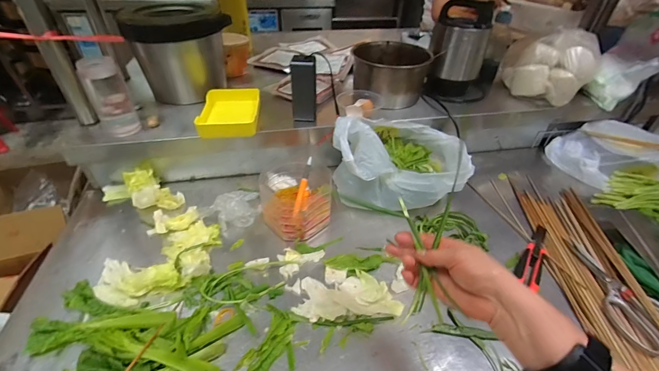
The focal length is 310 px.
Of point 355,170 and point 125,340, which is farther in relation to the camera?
point 355,170

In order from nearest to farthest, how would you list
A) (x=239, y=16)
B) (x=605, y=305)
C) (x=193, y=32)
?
(x=605, y=305)
(x=193, y=32)
(x=239, y=16)

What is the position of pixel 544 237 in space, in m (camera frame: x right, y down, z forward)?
(0.441, 0.106, 0.641)

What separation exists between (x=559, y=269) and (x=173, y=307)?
0.681 meters

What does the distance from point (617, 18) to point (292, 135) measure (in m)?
1.547

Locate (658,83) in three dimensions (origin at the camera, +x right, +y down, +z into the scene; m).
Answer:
(1.038, -0.322, 0.986)

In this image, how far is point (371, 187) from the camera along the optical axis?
0.662m

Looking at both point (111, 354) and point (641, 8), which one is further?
point (641, 8)

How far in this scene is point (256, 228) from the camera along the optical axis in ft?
2.257

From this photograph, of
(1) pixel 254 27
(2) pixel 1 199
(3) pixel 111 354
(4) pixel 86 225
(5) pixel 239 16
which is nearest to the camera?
(3) pixel 111 354

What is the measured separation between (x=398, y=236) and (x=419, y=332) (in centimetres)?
17.6

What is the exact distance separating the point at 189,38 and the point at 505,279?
0.777 metres

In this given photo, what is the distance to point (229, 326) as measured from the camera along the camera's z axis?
466 mm

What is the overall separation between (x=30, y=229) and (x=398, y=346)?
1.417 meters

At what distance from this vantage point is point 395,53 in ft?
2.770

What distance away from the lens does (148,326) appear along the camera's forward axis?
455 mm

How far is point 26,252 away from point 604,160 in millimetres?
1904

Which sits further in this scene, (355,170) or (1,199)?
(1,199)

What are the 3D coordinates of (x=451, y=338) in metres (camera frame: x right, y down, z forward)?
(0.185, 0.230, 0.471)

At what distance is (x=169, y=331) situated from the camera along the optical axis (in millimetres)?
440

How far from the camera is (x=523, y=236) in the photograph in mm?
646

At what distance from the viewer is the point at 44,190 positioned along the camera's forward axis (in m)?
1.336

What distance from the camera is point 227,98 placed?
29.20 inches
